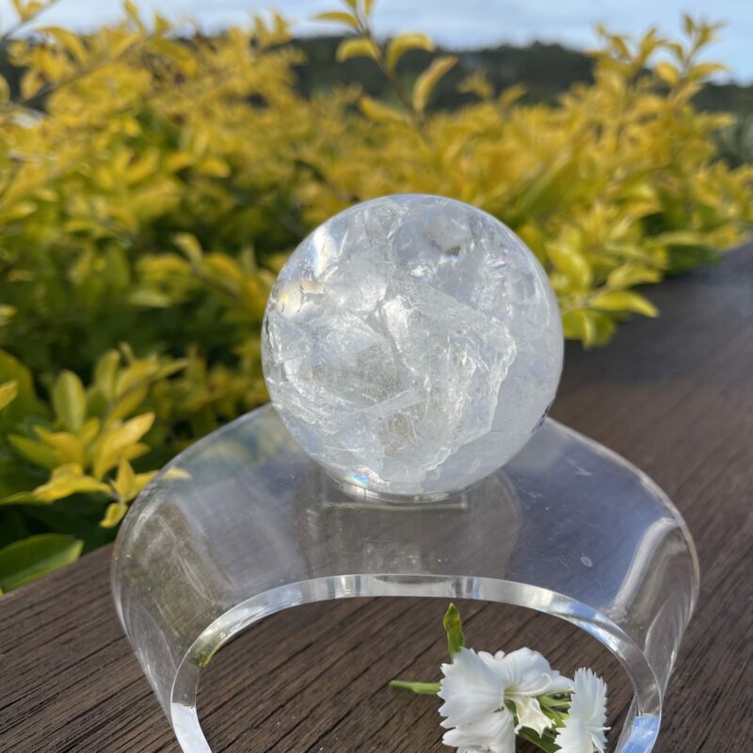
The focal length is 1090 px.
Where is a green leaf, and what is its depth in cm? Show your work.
Location: (623, 302)
Edge pixels: (590, 298), (657, 309)
Size in the image = √((657 - 590)² + (309 - 298)²) = 68 px
True size ≈ 2.2 cm
Distance = focal length × true size / size in the image = 1090 × 2.2 / 68 = 35.3 cm
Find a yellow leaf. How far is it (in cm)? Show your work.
Location: (68, 484)
Edge pixels: (34, 489), (105, 484)
Size in the image = √((105 - 34)² + (489 - 484)²) = 71 px
True size ≈ 1.8 cm
Distance = focal length × true size / size in the image = 1090 × 1.8 / 71 = 27.6 cm
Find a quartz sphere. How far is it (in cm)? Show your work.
Location: (411, 344)
Edge pixels: (352, 483), (471, 206)
Size in the image = √((471 - 352)² + (483 - 206)²) = 301 px
True size ≈ 6.6 cm
Distance = focal length × true size / size in the image = 1090 × 6.6 / 301 = 23.9 cm
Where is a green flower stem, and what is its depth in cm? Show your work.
Location: (416, 686)
Edge pixels: (389, 683), (439, 690)
Size in the image = √((439 - 389)² + (690 - 683)²) = 50 px
True size ≈ 1.2 cm
Distance = focal length × true size / size in the image = 1090 × 1.2 / 50 = 26.2 cm
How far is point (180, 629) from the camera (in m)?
0.245
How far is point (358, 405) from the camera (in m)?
0.235
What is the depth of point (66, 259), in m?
0.427
